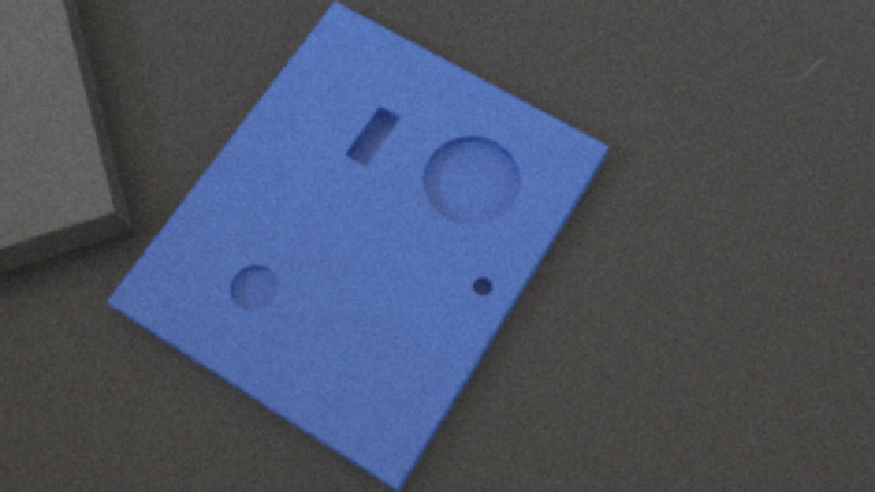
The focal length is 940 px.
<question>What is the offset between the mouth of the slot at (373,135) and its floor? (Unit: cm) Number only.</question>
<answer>0.7</answer>
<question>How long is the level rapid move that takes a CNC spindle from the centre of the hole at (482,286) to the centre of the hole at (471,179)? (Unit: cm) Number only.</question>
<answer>3.9</answer>
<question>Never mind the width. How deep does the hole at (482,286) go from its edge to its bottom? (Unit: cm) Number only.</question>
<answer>0.6</answer>
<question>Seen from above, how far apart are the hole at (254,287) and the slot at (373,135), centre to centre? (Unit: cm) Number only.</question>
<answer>6.8</answer>
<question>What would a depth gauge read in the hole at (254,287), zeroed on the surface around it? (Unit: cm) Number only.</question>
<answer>0.4</answer>
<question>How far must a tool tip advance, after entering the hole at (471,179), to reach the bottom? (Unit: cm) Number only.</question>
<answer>0.5</answer>
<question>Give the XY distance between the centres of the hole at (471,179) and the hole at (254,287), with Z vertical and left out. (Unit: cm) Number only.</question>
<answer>8.3</answer>
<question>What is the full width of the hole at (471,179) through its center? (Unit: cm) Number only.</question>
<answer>3.4</answer>
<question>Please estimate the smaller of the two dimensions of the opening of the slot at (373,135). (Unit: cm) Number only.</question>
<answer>0.9</answer>
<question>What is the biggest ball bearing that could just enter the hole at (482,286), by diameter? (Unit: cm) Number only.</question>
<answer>0.7</answer>
